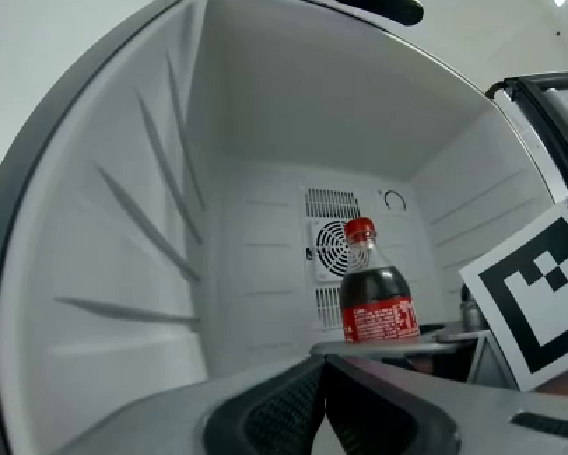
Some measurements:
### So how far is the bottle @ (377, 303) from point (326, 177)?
about 23.4 centimetres

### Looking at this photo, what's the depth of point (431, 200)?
about 30.8 centimetres

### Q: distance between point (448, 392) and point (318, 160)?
about 31.2 centimetres

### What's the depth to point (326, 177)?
about 32.7 centimetres

